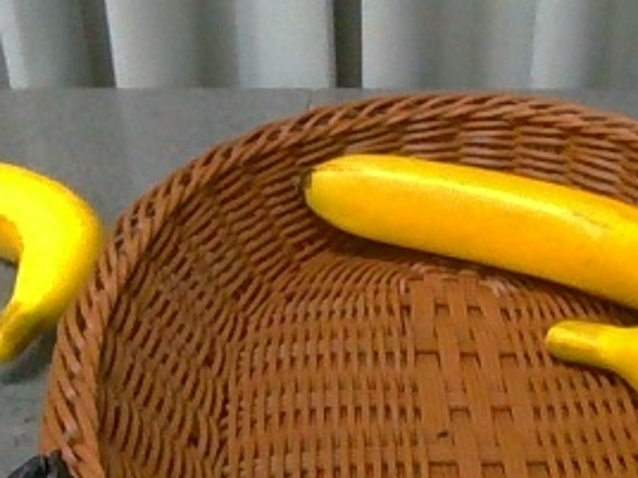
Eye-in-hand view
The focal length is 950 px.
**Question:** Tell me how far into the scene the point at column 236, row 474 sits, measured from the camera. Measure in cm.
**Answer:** The depth at the point at column 236, row 474 is 31.2 centimeters.

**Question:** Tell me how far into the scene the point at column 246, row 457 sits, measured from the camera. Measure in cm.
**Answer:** The depth at the point at column 246, row 457 is 31.9 centimeters.

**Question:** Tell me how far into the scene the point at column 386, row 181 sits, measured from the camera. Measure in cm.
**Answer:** The depth at the point at column 386, row 181 is 40.8 centimeters.

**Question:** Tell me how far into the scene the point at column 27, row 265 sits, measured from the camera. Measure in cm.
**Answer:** The depth at the point at column 27, row 265 is 39.6 centimeters.

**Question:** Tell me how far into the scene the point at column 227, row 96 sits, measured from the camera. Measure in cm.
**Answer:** The depth at the point at column 227, row 96 is 66.1 centimeters.

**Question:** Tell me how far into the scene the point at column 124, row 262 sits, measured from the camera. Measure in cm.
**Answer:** The depth at the point at column 124, row 262 is 32.8 centimeters.

